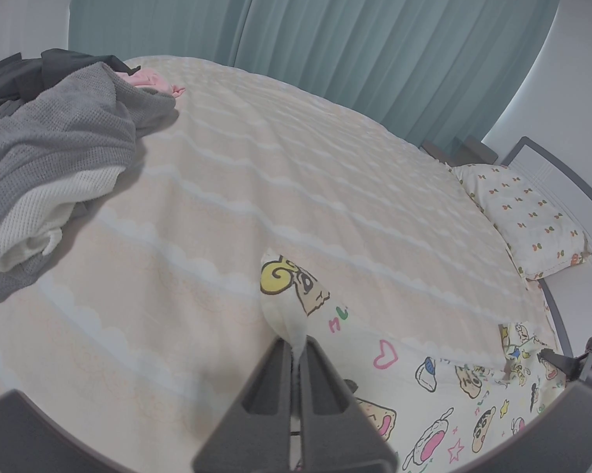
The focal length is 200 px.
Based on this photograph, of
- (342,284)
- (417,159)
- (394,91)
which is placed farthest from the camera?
(394,91)

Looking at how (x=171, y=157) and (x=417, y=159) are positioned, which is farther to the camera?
(x=417, y=159)

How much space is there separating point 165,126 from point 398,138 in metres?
0.945

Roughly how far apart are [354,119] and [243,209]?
28.99 inches

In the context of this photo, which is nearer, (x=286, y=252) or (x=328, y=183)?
(x=286, y=252)

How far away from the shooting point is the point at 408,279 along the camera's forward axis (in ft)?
0.711

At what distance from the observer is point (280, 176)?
0.838ft

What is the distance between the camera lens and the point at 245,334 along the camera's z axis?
0.401 ft

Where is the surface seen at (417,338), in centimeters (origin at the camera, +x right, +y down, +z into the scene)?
(11.8, 9.9, 16.6)

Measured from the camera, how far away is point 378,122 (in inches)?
43.77

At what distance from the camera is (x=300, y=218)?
0.216 meters

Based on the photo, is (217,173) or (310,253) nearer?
(310,253)

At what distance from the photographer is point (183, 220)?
0.162 m

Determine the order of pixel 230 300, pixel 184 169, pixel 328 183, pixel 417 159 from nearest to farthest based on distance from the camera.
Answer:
pixel 230 300 < pixel 184 169 < pixel 328 183 < pixel 417 159

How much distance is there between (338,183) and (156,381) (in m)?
0.307

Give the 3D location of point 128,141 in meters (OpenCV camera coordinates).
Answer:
(-0.173, -0.097, 0.158)

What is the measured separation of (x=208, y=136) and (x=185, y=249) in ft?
0.674

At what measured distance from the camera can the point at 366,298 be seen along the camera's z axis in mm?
179

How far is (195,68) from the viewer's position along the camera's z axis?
58.3cm

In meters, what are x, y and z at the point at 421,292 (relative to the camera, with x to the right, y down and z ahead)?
(0.146, 0.066, 0.209)

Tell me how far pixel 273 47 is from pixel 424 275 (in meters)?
1.292

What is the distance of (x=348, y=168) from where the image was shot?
1.168ft

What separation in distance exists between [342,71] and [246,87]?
0.717 meters
